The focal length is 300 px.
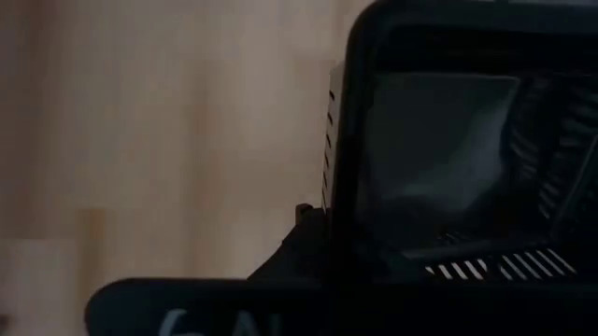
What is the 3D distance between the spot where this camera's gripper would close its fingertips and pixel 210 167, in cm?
18.8

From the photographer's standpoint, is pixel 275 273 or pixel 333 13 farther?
pixel 333 13

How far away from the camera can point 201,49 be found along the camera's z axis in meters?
0.271

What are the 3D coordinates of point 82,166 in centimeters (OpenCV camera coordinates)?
(-17.8, -0.4, 24.5)

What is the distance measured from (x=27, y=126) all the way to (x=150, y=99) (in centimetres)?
9.2

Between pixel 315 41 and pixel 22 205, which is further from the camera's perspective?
pixel 315 41

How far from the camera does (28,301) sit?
233 mm

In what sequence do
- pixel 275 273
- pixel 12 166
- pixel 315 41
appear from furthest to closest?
pixel 315 41 > pixel 12 166 > pixel 275 273

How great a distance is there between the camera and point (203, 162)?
271 millimetres

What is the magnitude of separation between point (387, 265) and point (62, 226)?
0.275m

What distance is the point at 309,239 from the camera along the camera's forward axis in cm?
7.8

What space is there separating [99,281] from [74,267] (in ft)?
0.073

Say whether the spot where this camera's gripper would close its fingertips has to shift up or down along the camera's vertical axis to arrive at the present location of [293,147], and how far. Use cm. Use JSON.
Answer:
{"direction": "up", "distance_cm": 4.2}

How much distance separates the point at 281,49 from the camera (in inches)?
11.49

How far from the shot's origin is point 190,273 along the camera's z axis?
26.7cm

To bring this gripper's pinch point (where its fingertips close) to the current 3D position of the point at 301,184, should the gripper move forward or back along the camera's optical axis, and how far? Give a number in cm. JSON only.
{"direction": "forward", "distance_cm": 18.6}

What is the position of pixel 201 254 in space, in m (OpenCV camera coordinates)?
(-0.089, 0.074, 0.269)

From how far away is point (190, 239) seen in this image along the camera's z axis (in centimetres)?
26.7

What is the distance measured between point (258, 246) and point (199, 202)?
0.223ft

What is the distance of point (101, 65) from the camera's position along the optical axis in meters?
0.249

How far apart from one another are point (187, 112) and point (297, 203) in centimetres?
13.1

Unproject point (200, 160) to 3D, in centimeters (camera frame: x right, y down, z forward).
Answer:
(-9.0, -1.0, 27.0)

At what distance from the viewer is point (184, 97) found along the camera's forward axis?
10.52 inches

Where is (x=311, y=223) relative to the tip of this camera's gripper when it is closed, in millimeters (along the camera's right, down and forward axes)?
(-7, -4, -19)

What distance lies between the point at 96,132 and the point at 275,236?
6.97 inches

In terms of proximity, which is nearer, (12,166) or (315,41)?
(12,166)

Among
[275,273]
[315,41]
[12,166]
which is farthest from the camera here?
[315,41]
